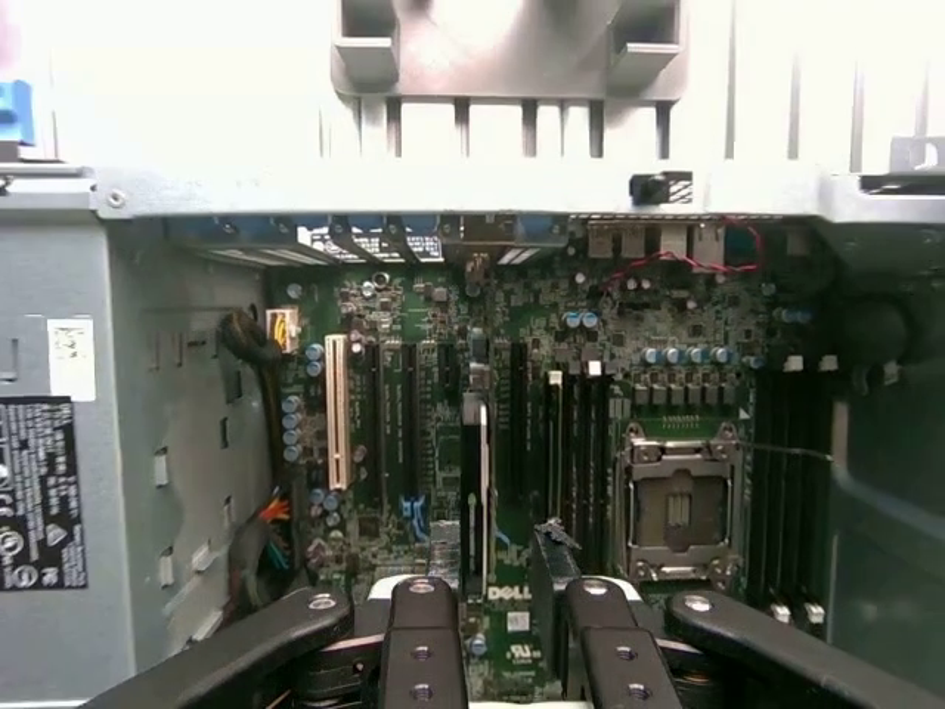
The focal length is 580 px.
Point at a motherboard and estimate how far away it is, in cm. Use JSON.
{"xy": [474, 399], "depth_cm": 27.1}
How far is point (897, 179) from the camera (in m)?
0.197
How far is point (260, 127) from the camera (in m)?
0.336
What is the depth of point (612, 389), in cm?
33.6
